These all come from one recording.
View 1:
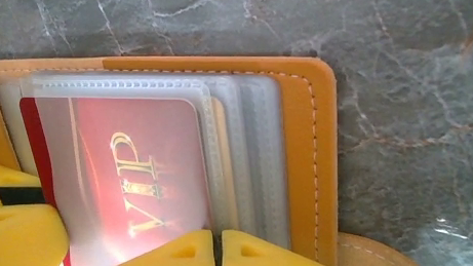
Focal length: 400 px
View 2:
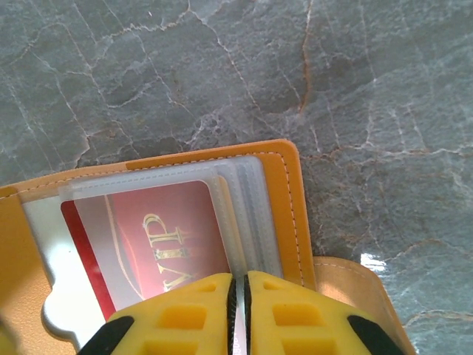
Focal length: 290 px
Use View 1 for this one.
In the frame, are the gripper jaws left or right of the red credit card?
right
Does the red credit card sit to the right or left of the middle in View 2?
left
